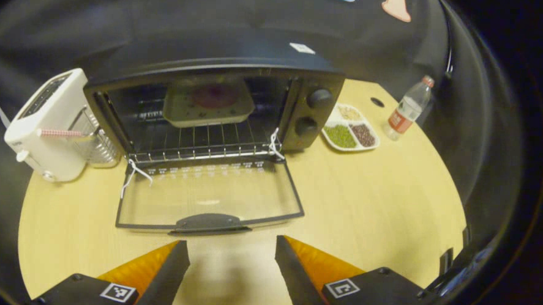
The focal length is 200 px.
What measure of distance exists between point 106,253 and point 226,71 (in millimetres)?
343

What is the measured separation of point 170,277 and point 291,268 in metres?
0.076

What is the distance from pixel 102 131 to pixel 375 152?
0.551 m

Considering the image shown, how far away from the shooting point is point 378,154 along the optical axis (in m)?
0.414

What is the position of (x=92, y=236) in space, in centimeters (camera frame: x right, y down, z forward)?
(-27.8, 16.0, 18.8)

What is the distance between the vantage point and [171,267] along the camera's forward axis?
0.297ft

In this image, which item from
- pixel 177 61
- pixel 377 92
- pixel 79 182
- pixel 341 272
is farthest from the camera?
pixel 377 92

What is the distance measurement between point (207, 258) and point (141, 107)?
34.1cm

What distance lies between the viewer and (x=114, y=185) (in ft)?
0.849

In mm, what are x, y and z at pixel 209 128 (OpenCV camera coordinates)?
(-118, -54, 356)

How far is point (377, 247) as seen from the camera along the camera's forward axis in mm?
271

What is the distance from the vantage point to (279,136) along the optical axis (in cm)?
31.7

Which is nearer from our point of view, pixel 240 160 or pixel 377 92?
pixel 240 160

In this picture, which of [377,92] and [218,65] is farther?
[377,92]

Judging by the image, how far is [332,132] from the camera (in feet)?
1.367

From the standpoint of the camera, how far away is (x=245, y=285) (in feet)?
0.675

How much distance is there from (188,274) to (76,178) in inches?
12.42

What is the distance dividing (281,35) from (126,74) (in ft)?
0.923

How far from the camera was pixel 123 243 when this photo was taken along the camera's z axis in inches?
7.91

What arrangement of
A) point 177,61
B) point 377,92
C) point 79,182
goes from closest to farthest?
point 177,61 → point 79,182 → point 377,92

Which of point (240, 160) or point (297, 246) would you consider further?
point (240, 160)

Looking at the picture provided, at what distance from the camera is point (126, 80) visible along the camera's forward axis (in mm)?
157

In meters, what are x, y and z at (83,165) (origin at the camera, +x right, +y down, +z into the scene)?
(-0.363, 0.030, 0.251)
